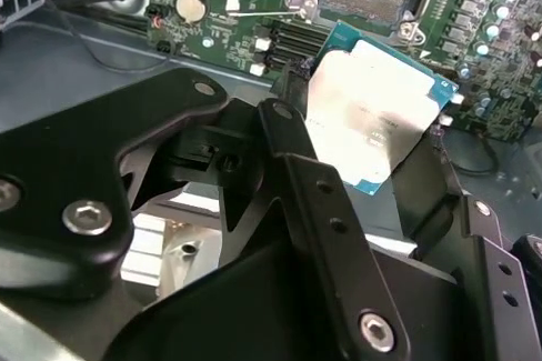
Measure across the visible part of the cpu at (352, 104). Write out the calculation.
Actual span ~ 4.2 cm
Edge pixels: (310, 79), (416, 143)
Span in the image = sqrt((416 - 310)**2 + (143 - 79)**2) = 124 px
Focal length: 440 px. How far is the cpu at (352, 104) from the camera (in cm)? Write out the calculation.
Depth = focal length * actual span / span in the image = 440 * 4.2 / 124 = 14.9 cm
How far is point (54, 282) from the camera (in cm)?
6.0
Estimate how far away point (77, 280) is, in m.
0.060
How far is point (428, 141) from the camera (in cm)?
14.6
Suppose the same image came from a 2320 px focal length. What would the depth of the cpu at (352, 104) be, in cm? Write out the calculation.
Depth = focal length * actual span / span in the image = 2320 * 4.2 / 124 = 78.6 cm
